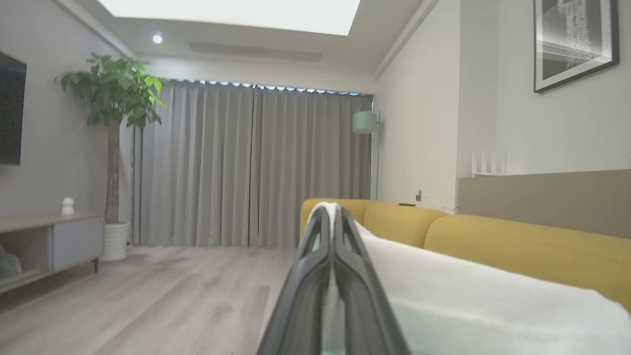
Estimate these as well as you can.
Please determine whether pixel 242,184 is closer to the camera than pixel 441,30.
no

Please determine whether pixel 325,58 is closer to the camera than pixel 125,263.
no

Please determine whether pixel 43,282 is closer to the camera than pixel 188,172.
yes

Please compute the straight-line distance between pixel 125,263 and pixel 43,282. Give it in metres.
It's about 0.63 m.

Please determine how far apart pixel 242,184 and pixel 188,172 are. Give it in metres.
approx 0.66 m

What's the depth of pixel 304,140 in this frame, in metres?
It's 3.51 m away.

